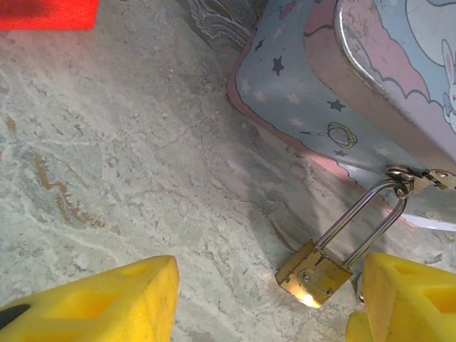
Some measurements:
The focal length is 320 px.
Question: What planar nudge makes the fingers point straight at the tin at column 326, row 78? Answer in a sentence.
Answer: Lining up the fingers on the tin at column 326, row 78 means moving them 0.017 m right and 0.050 m up.

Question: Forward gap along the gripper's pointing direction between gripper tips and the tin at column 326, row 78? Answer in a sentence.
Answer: Counting only the direction the gripper points, the tin at column 326, row 78 is ahead of the jaw tips by 0.030 m.

